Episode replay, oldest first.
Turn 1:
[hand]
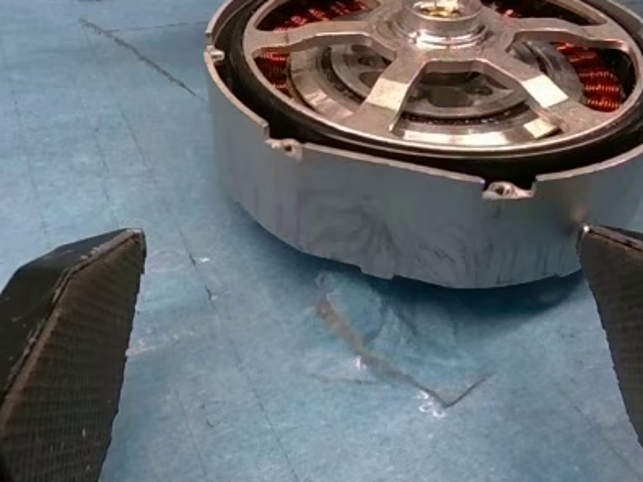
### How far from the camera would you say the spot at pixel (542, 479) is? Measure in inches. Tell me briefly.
Close to 3.9 inches.

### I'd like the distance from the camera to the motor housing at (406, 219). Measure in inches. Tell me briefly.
Approximately 4.1 inches.

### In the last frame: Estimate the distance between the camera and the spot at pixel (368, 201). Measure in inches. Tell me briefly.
Maybe 4.1 inches.

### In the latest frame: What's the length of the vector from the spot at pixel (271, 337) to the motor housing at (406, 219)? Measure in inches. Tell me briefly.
Roughly 1.3 inches in a straight line.

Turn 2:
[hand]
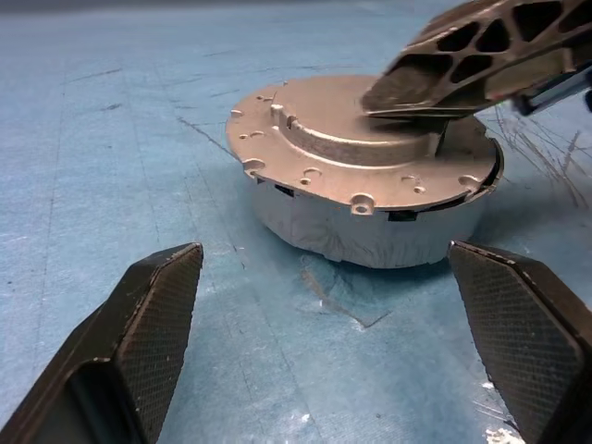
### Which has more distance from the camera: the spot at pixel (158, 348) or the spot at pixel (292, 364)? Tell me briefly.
The spot at pixel (292, 364).

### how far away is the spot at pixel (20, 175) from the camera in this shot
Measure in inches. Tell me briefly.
About 6.6 inches.

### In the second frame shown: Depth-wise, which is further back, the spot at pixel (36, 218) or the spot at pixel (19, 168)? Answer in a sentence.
The spot at pixel (19, 168) is further.

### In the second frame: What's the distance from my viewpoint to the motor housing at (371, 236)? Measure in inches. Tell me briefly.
Around 4.2 inches.

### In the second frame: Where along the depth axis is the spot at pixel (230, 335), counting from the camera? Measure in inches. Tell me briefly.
4.3 inches.

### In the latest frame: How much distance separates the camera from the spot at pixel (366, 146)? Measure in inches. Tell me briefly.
Maybe 4.2 inches.

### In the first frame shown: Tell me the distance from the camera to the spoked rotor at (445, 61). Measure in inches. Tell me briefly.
About 4.6 inches.

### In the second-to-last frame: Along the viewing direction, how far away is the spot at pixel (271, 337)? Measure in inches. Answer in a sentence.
The camera is 4.6 inches from the spot at pixel (271, 337).

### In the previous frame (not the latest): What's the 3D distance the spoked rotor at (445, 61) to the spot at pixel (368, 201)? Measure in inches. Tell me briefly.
roughly 1.3 inches

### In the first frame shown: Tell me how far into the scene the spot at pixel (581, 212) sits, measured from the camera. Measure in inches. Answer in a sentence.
It's 4.1 inches away.

